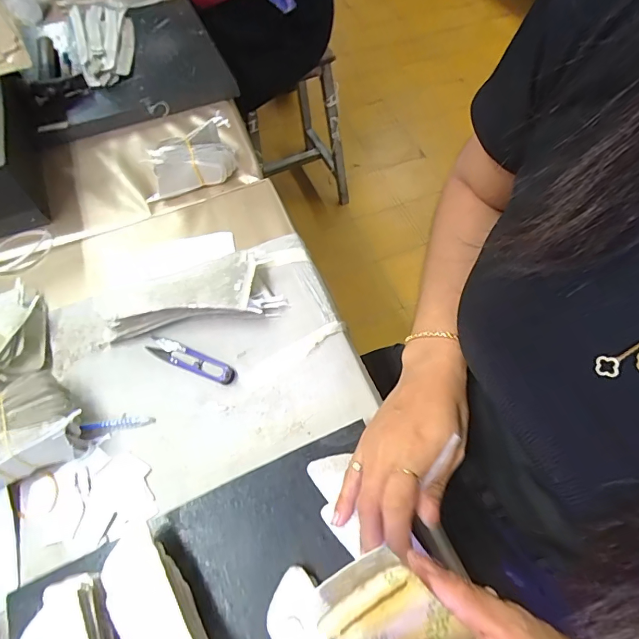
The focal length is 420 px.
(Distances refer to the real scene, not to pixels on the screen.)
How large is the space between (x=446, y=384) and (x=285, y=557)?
7.10 inches

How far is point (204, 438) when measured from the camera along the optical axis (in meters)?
0.392

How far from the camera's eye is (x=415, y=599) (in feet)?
0.627

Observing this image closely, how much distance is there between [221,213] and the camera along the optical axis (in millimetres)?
535

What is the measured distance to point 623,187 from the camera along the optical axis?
16.8cm

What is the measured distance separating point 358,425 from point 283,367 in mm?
100

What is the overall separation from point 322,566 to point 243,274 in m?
0.275

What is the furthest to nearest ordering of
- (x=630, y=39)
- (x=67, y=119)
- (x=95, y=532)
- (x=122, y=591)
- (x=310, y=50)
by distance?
(x=310, y=50) → (x=67, y=119) → (x=95, y=532) → (x=122, y=591) → (x=630, y=39)

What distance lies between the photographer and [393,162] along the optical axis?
1.643m

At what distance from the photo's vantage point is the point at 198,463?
38.1 centimetres

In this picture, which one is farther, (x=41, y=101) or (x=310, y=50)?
(x=310, y=50)

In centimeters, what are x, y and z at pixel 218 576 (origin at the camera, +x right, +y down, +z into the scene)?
(-7.6, 19.5, 31.8)

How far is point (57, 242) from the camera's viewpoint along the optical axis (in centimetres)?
52.4

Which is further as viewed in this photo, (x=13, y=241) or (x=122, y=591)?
(x=13, y=241)

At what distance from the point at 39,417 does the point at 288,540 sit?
0.230 meters

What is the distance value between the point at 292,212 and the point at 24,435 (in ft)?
3.907

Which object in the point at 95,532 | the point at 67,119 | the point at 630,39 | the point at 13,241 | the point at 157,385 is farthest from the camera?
the point at 67,119

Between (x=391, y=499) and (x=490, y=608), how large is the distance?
76mm

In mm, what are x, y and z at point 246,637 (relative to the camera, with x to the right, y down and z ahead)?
(-52, 226, 299)

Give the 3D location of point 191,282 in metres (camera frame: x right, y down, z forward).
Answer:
(-0.132, -0.038, 0.430)

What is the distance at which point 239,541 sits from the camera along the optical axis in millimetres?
329

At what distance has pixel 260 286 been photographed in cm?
44.7

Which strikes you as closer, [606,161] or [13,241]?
[606,161]
